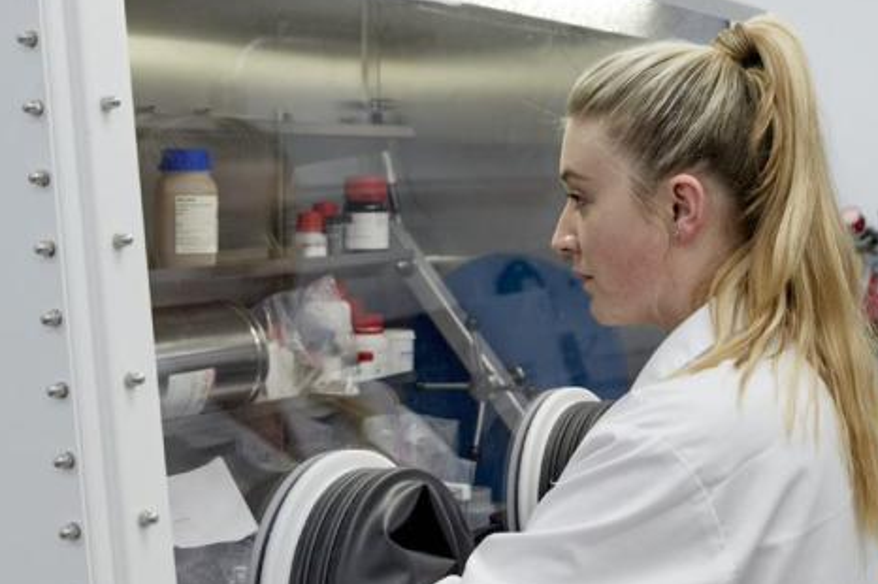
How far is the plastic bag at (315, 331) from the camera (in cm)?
161.7
